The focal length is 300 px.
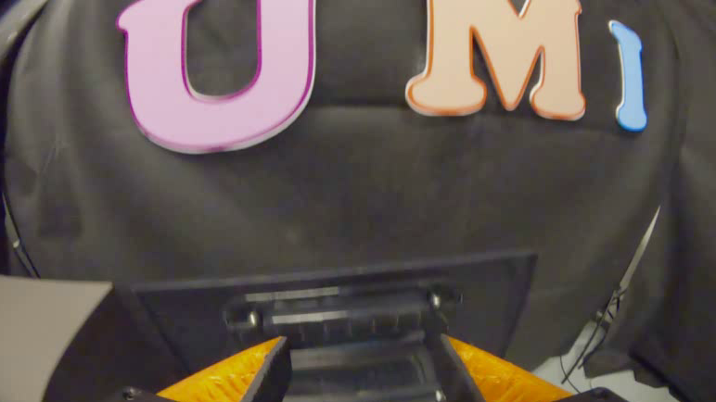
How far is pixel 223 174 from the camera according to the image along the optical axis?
353 millimetres

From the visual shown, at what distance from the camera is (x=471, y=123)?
36.1 cm

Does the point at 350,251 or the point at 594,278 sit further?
the point at 594,278

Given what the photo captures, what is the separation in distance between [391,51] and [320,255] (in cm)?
31.9

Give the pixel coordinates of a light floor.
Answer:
(635, 391)

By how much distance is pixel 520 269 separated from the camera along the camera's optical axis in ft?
0.762

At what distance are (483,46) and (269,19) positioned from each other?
10.10 inches

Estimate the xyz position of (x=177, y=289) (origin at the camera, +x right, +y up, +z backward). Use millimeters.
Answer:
(-143, -75, -198)

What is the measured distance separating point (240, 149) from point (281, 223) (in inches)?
4.83

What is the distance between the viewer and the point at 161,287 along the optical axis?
196 mm

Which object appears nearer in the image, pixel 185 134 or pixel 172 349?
pixel 172 349

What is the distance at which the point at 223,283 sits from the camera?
205 millimetres

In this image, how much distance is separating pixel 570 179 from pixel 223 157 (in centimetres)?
52.4

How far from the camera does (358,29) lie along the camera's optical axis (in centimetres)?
29.8

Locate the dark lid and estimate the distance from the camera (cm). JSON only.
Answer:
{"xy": [488, 299], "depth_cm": 23.7}

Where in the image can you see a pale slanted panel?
[15, 335]

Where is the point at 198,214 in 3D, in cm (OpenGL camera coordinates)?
(-21.6, -1.6, -37.0)

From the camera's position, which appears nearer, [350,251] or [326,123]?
[326,123]

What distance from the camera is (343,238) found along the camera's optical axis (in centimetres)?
41.0

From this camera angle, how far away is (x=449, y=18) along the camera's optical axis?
29.0 centimetres
